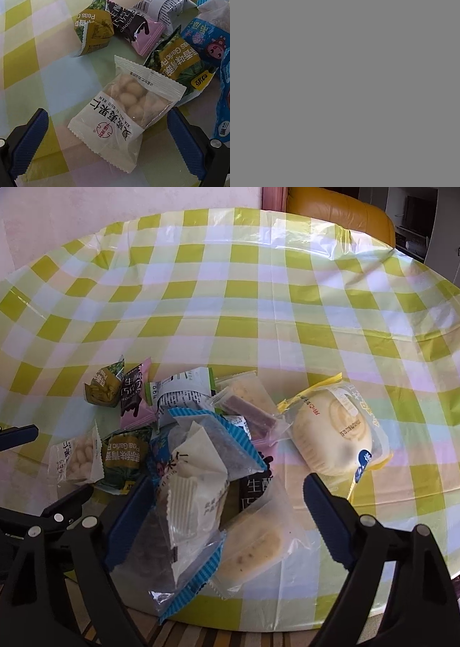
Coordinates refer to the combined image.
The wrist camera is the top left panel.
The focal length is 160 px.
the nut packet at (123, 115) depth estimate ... 4.8 inches
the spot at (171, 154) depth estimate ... 4.8 inches
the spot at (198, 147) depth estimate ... 2.8 inches
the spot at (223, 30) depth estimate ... 4.3 inches
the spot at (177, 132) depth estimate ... 3.8 inches
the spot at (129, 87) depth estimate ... 5.1 inches
